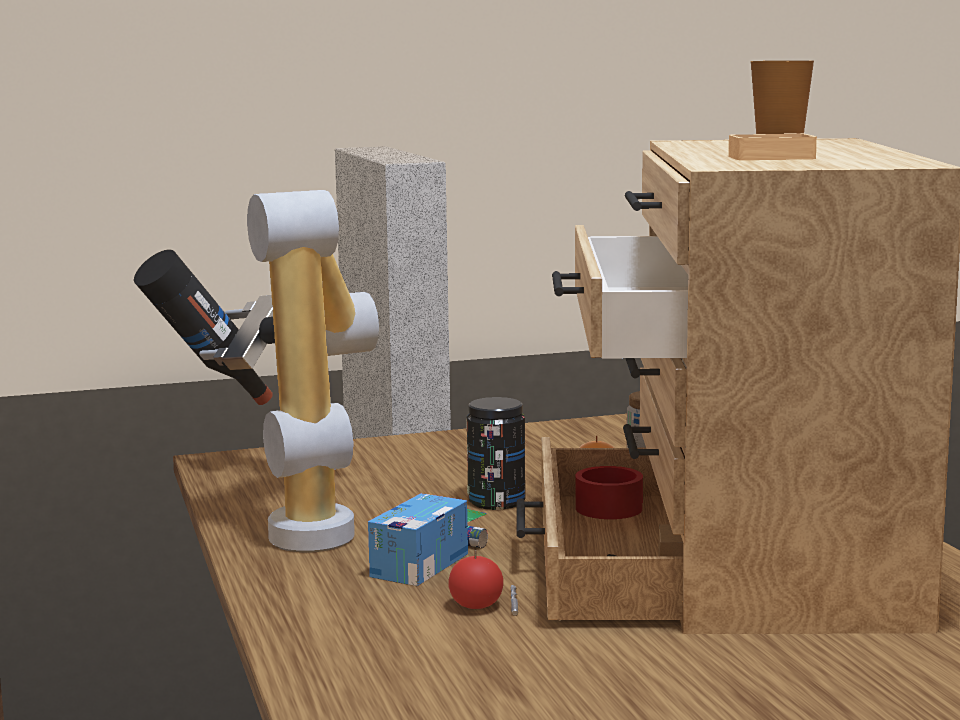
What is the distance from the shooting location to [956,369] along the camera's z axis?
6263 mm

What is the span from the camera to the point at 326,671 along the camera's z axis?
1.534 m

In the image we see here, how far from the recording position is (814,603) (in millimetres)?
1606

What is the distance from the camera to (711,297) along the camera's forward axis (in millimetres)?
1536

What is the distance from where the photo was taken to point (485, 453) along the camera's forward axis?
2.037m

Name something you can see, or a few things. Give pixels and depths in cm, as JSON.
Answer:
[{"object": "box", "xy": [417, 539], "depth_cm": 176.0}, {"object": "bottle", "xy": [194, 314], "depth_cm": 219.1}]

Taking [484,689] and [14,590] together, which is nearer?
[484,689]

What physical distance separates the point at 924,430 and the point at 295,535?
0.804 metres

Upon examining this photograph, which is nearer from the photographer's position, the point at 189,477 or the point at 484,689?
the point at 484,689

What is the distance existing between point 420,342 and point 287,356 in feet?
8.370

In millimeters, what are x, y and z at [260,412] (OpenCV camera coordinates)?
(-861, 206, 5695)

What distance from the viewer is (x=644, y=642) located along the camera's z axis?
159.7 cm

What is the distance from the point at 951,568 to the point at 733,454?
42.0 cm

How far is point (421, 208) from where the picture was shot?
4.339 metres

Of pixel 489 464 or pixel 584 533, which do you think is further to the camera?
pixel 489 464

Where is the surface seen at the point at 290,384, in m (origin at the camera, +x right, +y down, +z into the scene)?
(-0.245, 0.032, 1.877)

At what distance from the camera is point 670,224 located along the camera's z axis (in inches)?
63.39

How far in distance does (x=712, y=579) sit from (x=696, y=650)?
0.081 m
